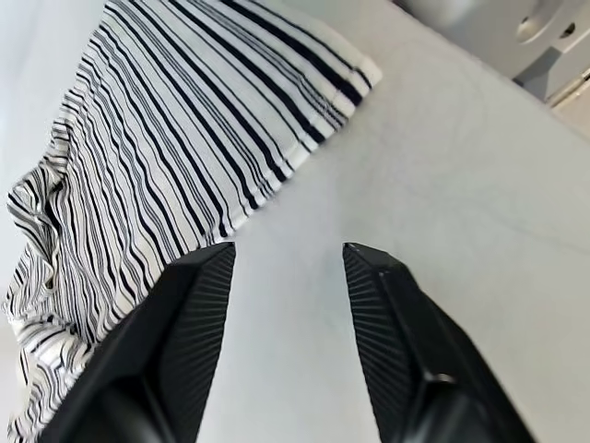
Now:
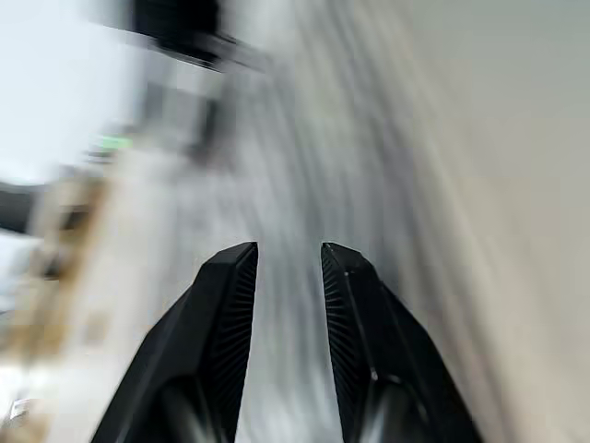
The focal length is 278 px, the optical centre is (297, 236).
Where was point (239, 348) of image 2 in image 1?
on the gripper
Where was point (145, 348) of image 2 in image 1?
on the gripper
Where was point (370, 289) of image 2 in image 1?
on the gripper
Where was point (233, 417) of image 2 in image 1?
on the gripper
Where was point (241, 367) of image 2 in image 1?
on the gripper
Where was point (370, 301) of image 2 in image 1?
on the gripper
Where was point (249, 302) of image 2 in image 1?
on the gripper
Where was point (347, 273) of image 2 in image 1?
on the gripper
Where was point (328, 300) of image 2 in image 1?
on the gripper
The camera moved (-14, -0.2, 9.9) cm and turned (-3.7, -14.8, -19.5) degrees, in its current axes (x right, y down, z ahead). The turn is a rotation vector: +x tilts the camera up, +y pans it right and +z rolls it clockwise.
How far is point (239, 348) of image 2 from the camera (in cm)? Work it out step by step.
Same point in image 1: it moves with the camera, so can't triangulate
Depth by eye: about 7.0 cm
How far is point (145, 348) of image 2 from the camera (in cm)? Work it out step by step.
Same point in image 1: it moves with the camera, so can't triangulate
Depth by eye: about 5.8 cm
